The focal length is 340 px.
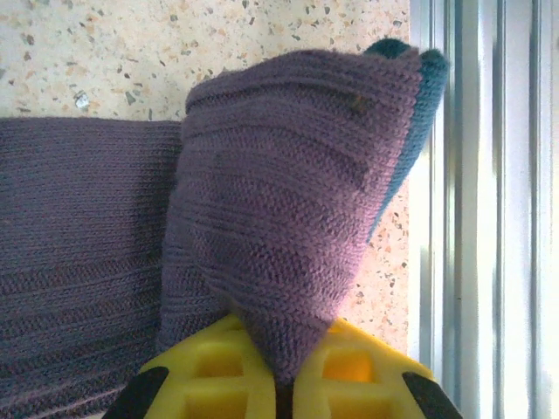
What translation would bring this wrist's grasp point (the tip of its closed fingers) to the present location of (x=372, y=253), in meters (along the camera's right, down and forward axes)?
(0.038, -0.015, 0.050)

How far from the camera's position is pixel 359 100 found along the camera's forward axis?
0.06 meters

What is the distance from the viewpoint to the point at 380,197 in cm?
6.7

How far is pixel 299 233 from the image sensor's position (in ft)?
0.21

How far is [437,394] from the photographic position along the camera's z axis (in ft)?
0.18

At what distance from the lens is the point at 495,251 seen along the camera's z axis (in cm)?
17.6

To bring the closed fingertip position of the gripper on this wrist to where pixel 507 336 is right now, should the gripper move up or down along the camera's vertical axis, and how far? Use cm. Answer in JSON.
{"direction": "down", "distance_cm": 3.4}

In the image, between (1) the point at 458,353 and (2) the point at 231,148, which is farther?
(1) the point at 458,353

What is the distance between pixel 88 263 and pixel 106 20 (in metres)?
0.07

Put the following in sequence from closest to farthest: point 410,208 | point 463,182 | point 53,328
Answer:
1. point 53,328
2. point 410,208
3. point 463,182

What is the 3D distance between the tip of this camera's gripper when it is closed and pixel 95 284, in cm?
5.5

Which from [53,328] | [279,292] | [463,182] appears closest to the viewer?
[279,292]

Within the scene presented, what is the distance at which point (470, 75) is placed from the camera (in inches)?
6.73

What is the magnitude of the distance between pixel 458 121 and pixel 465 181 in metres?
0.03

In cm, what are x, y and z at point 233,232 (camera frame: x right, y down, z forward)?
(-0.9, 0.5, 6.9)

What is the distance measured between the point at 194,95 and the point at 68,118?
0.131 feet

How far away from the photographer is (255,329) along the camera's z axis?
0.07m

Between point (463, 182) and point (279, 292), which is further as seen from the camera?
point (463, 182)

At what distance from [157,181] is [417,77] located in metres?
0.08

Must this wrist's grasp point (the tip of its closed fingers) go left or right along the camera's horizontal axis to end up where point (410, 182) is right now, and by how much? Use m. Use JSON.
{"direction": "right", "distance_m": 0.057}

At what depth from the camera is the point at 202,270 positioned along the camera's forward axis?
0.08 metres

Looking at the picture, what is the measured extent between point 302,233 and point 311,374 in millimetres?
25

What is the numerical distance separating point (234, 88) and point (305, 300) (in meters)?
0.05

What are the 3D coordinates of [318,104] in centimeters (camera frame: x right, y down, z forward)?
(0.7, -2.0, 6.5)

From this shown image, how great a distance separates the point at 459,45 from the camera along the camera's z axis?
0.560ft

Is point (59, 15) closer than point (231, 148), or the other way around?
point (231, 148)

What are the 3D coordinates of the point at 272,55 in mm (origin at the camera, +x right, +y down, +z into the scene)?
(-2, -57, 126)
